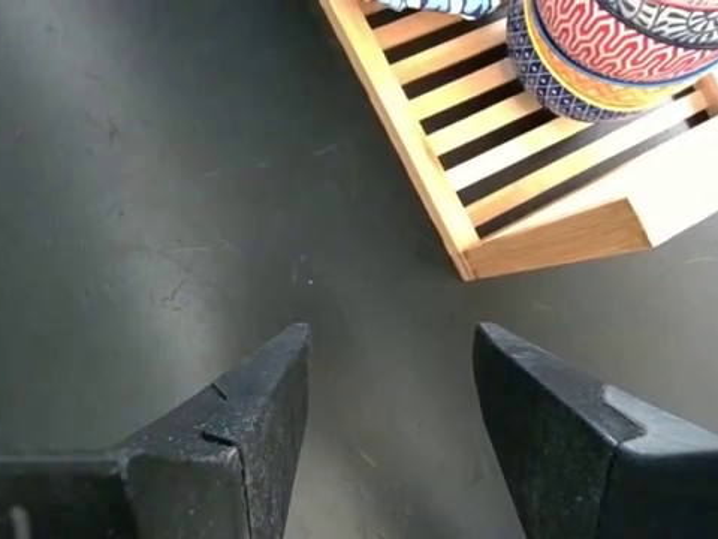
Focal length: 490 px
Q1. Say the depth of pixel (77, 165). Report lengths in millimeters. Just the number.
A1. 294

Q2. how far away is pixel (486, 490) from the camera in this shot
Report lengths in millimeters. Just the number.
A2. 312

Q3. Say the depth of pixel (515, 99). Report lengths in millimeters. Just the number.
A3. 336

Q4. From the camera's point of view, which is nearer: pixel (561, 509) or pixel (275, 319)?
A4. pixel (561, 509)

